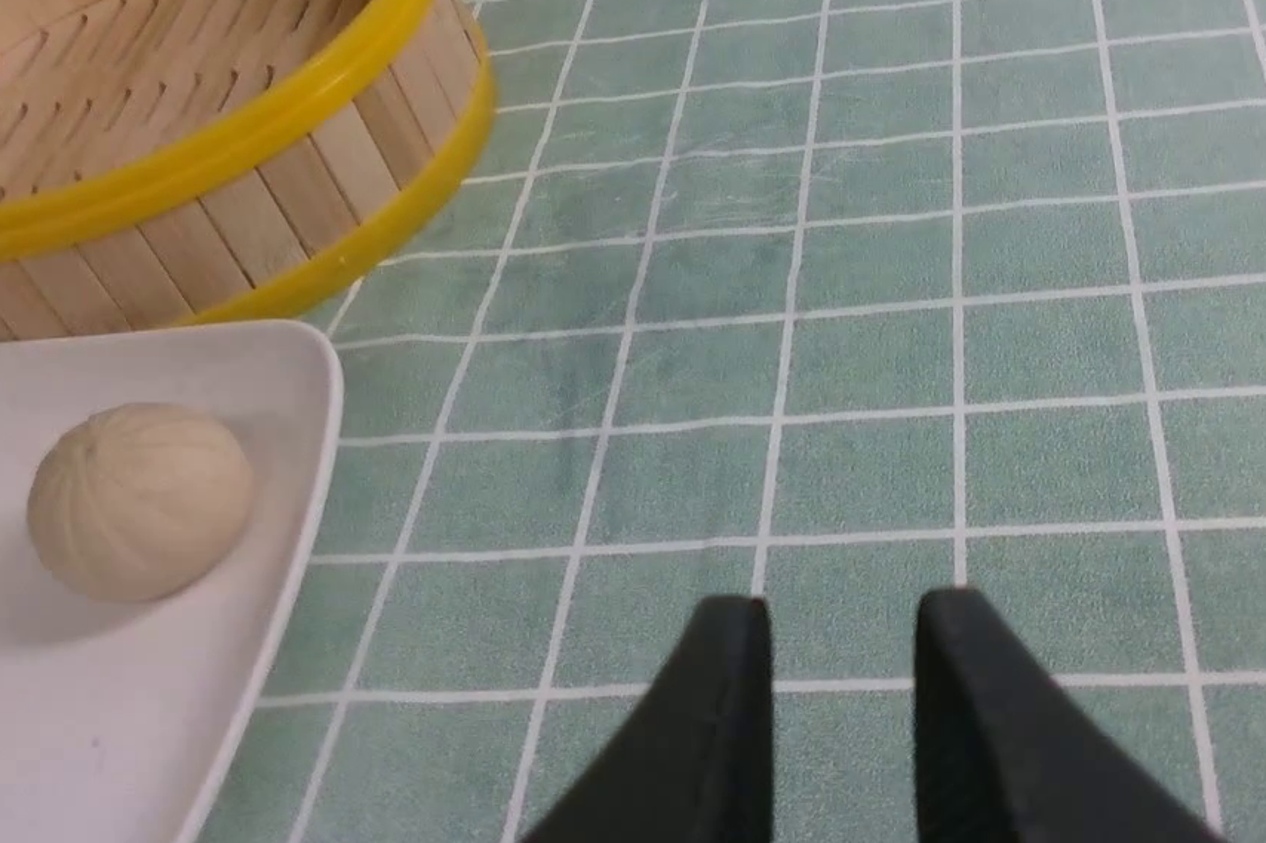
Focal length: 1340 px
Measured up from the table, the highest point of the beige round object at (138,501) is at 5 centimetres.
